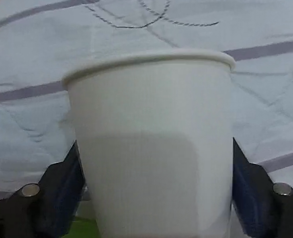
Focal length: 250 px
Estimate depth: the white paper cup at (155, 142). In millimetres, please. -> 78 mm
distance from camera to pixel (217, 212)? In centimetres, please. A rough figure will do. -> 9 cm
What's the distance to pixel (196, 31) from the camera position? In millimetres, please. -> 142 mm
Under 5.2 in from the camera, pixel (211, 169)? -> yep
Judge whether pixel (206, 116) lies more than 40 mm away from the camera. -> yep
